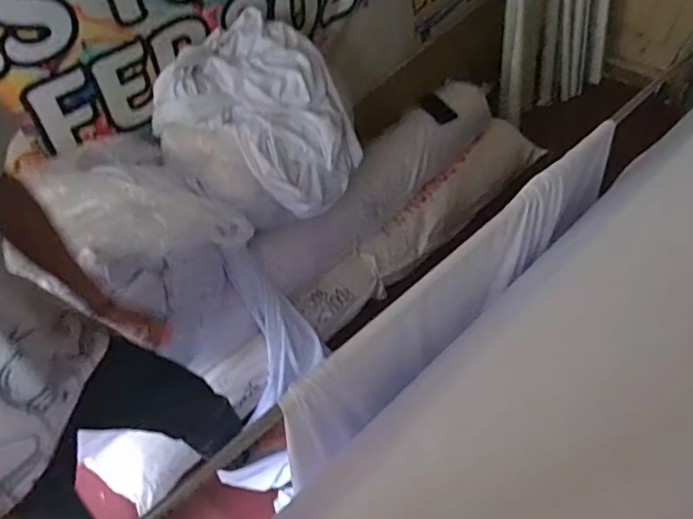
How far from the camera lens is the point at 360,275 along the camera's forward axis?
5.960 feet

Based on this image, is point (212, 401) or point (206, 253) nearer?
point (212, 401)

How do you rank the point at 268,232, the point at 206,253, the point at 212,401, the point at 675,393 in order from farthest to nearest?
the point at 268,232 > the point at 206,253 > the point at 212,401 > the point at 675,393

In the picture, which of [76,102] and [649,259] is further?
[76,102]

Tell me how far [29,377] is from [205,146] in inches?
32.79

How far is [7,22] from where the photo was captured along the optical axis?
3.917 feet

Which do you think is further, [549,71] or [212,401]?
[549,71]

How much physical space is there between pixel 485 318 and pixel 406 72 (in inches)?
50.49

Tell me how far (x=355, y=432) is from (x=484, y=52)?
1.867 m

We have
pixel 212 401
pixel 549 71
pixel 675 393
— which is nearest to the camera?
pixel 675 393

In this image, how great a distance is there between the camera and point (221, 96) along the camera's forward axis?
141.6 centimetres

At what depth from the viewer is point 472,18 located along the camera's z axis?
2.263m

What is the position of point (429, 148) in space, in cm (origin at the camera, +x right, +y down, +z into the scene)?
(28.3, -37.6, 196.6)

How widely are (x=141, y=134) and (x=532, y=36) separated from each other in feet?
5.591

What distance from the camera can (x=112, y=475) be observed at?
4.850ft

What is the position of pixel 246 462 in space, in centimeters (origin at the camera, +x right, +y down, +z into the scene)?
(-26.0, 53.2, 149.7)

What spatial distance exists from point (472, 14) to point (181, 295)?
1625 millimetres

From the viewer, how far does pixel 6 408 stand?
2.406 feet

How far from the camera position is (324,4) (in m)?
1.753

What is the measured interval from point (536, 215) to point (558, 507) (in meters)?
0.571

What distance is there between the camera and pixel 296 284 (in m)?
1.630

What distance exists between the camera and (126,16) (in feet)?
4.479

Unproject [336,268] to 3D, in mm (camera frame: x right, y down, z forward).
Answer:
(-29, 28, 1739)
